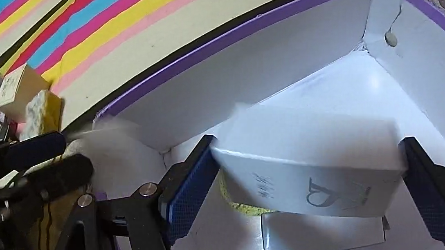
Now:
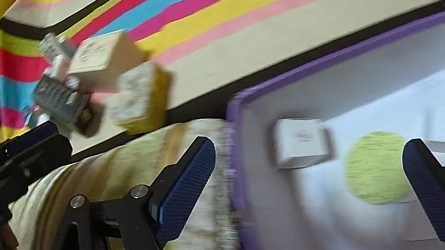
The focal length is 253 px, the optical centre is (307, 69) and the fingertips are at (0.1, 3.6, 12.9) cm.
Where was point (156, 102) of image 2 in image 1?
[47, 126]
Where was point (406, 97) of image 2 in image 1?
[286, 98]
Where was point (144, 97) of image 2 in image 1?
[37, 122]
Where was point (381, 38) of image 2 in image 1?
[223, 36]
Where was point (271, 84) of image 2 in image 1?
[120, 99]
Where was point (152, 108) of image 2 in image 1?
[42, 132]
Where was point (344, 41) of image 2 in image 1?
[191, 46]
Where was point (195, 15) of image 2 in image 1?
[86, 40]
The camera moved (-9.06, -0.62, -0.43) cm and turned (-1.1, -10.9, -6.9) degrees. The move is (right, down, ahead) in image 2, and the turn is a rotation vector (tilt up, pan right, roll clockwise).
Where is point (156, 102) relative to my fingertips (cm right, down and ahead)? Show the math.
Same point in image 1: (47, 126)
Lens distortion: too large to triangulate
Depth by eye ≈ 19.1 cm
Right of the camera ≈ -13.1 cm
Down from the camera ≈ 2.8 cm
From the fingertips = (right, down, depth) − fingertips = (-13.1, 2.8, 19.1) − (0.1, 3.6, 12.9) = (-13.2, -0.8, 6.2) cm
Is that point where the fingertips would close? no
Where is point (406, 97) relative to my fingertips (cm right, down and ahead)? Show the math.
Same point in image 1: (286, 98)
Lens distortion: too large to triangulate
Depth by eye ≈ 28.3 cm
Right of the camera ≈ 11.8 cm
Down from the camera ≈ 3.3 cm
From the fingertips = (right, down, depth) − fingertips = (11.8, 3.3, 28.3) − (0.1, 3.6, 12.9) = (11.7, -0.3, 15.4) cm
Is that point where the fingertips would close? no
